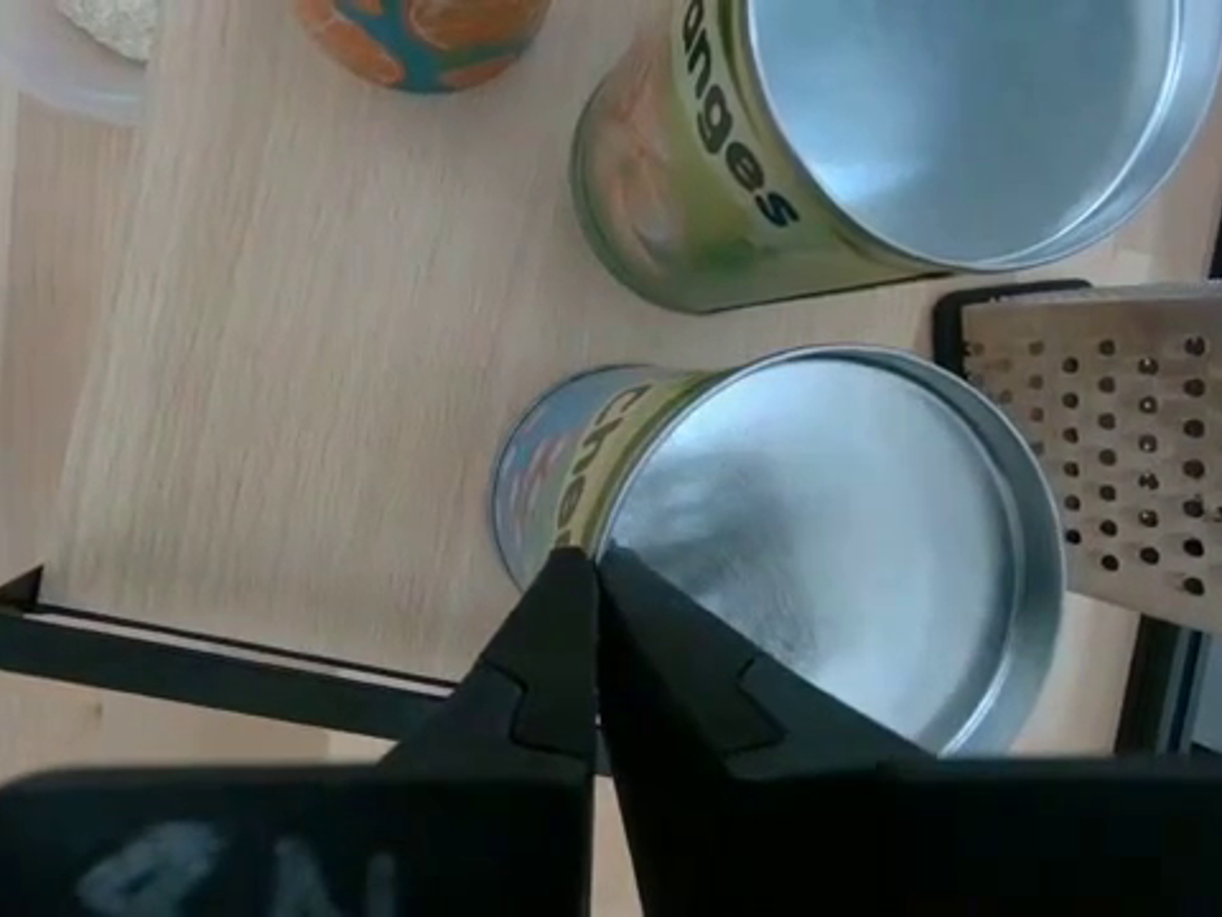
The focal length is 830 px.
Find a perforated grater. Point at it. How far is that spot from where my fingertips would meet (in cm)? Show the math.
Where the fingertips would meet: pixel (588, 600), depth ≈ 10.9 cm
Perforated grater: pixel (1197, 447), depth ≈ 26.5 cm
Forward = object depth - fingertip depth = 26.5 - 10.9 = 15.6 cm
Right of the fingertips ≈ 21.4 cm
Down from the fingertips ≈ -2.3 cm
Total distance = √(forward² + right² + down²) = √(15.6² + 21.4² + (-2.3)²) = 26.6 cm
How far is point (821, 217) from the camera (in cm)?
11.0
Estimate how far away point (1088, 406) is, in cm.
30.4
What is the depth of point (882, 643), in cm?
12.2
